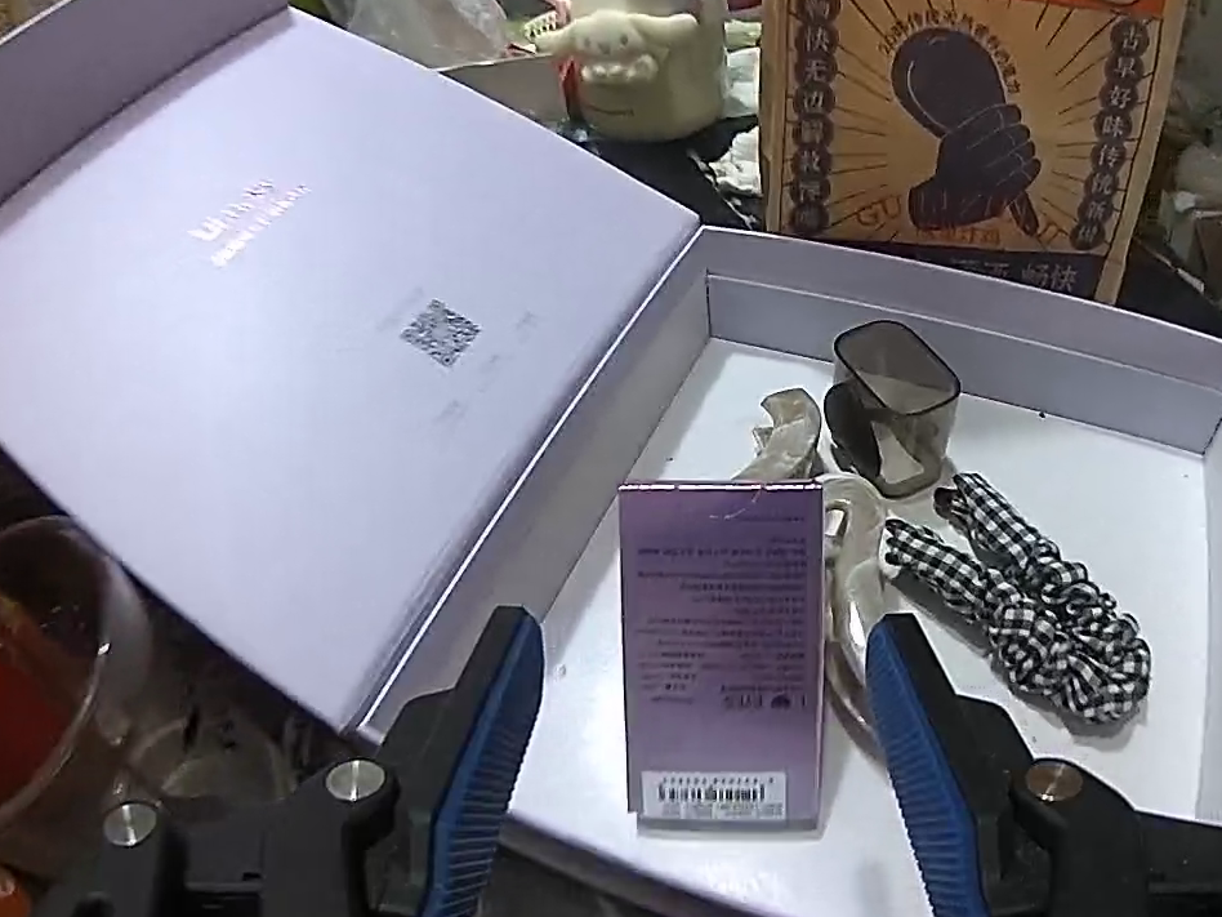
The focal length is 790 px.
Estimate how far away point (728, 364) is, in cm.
32.4
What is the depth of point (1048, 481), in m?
0.271
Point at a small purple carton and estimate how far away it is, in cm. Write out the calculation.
Location: (719, 651)
Opposite edges: (621, 657), (823, 657)
Apparent span = 823 - 621 = 202 px
Real span: about 5.0 cm
Depth = focal length * real span / apparent span = 790 * 5.0 / 202 = 19.6 cm
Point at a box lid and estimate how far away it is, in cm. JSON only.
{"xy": [249, 312], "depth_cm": 21.0}
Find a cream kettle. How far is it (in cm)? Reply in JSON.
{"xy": [637, 3], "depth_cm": 39.1}
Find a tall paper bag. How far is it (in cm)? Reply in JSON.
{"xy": [969, 26], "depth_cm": 23.5}
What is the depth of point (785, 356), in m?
0.324
